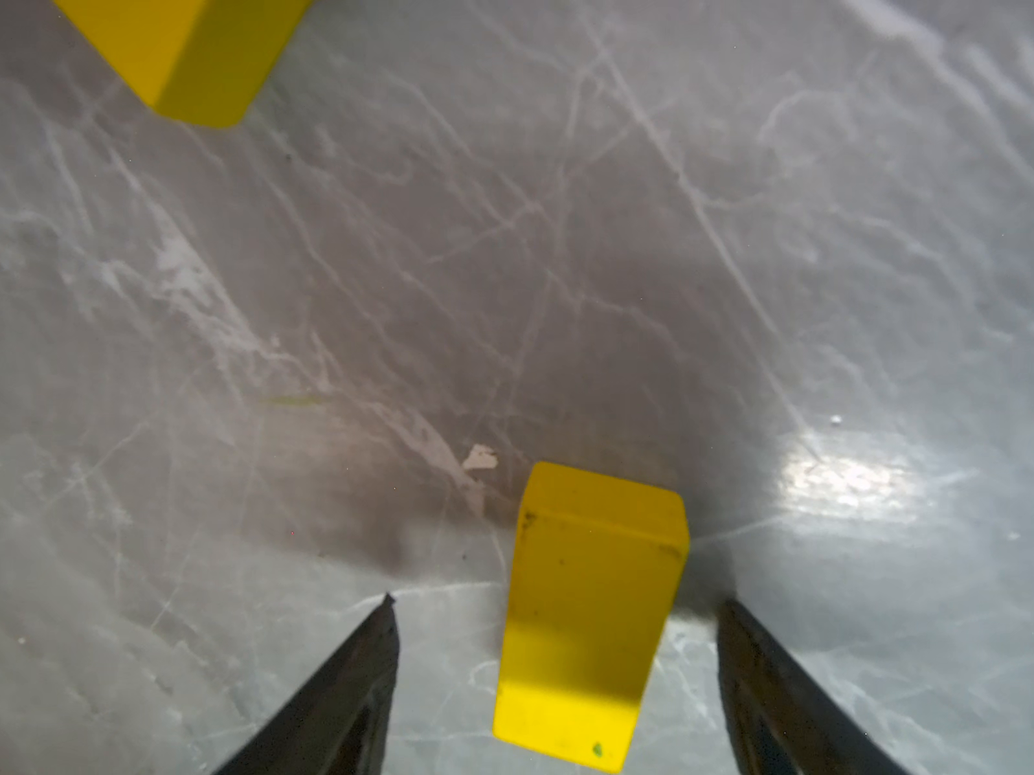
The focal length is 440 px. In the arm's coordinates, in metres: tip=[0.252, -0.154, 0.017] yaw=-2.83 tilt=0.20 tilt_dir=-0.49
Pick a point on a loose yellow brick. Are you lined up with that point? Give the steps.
Loose yellow brick: at (589, 605)
Spot straight below the gripper: (562, 628)
Gap right in the picture ≈ 0.007 m
Gap up in the picture ≈ 0.015 m
Picture right, in the arm's axes = (cos(yaw), sin(yaw)) = (cos(-2.83), sin(-2.83)) = (-0.952, -0.307)
Picture up, in the arm's axes = (-sin(yaw), cos(yaw)) = (0.307, -0.952)
Move = gap right × picture right + gap up × picture up = 0.007 × (-0.952, -0.307) + 0.015 × (0.307, -0.952) = (-0.002, -0.016) m
Goal = tip + move = (0.252, -0.154) + (-0.002, -0.016) = (0.250, -0.170) m
Length of the move = √((-0.002)² + (-0.016)²) = 0.016 m
Lined up (within 0.02 m)? 0.016 < 0.02, so yes
